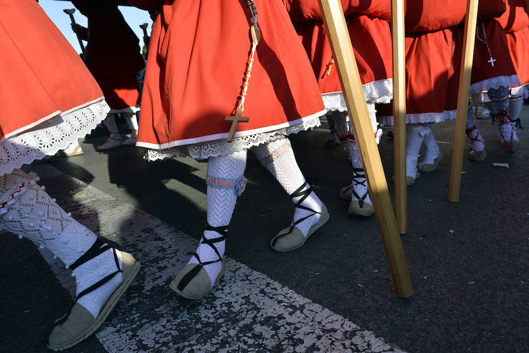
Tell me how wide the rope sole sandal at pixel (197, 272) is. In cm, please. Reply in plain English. Best guess: 9cm.
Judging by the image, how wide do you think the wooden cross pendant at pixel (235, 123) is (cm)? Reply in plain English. That'd be about 6cm.
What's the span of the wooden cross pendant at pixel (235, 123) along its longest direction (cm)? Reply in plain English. It comes to about 9cm.
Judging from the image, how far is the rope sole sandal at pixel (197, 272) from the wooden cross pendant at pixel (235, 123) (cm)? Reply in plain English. My estimate is 42cm.
